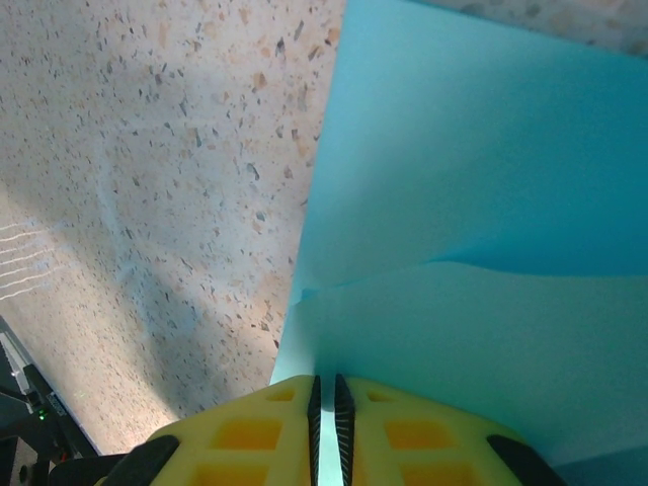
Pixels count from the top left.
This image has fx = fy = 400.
Question: Depth reading at the surface at (43, 306) in cm? A rough figure will do.
Answer: 32 cm.

Question: how far apart the surface at (414, 285) and the surface at (78, 381)
Use cm. A rough figure will do.
Answer: 34 cm.

Question: Given 4 cm, is the surface at (467, 389) nearer the camera than that? Yes or no?
Answer: No.

Question: Say how far the surface at (259, 229) is from the surface at (228, 46). Use cm. A rough figure will do.
Answer: 4 cm.

Question: Distance between the surface at (43, 306) and the surface at (467, 389) please
Use cm. A rough figure will do.
Answer: 36 cm.

Question: Camera distance of the surface at (156, 219) in cm? A rough figure will do.
Answer: 13 cm.

